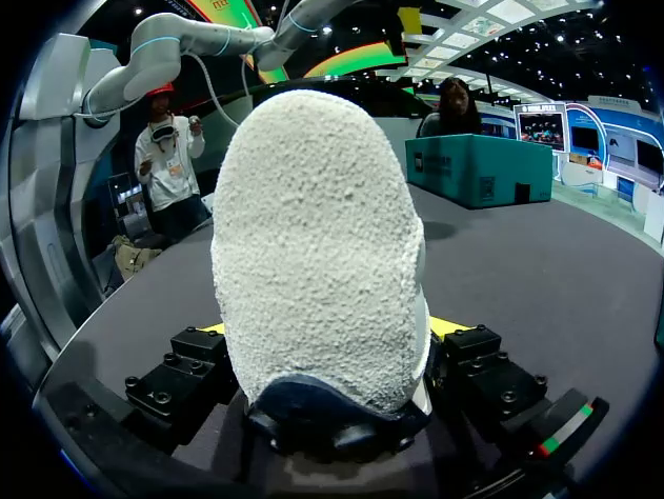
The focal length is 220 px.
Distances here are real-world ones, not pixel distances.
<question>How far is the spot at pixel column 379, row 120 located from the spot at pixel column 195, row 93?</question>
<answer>2.94 metres or so.</answer>
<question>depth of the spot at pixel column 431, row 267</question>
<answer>It's roughly 0.21 metres from the lens.</answer>
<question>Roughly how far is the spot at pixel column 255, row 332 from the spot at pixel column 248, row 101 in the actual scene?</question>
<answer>It comes to 2.90 metres.</answer>
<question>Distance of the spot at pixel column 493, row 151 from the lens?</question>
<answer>The depth is 0.30 metres.</answer>
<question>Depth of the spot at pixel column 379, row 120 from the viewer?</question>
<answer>Maybe 2.26 metres.</answer>
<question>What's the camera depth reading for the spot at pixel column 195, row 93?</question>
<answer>The camera is 2.41 metres from the spot at pixel column 195, row 93.</answer>
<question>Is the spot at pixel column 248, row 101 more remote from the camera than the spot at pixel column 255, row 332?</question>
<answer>Yes</answer>
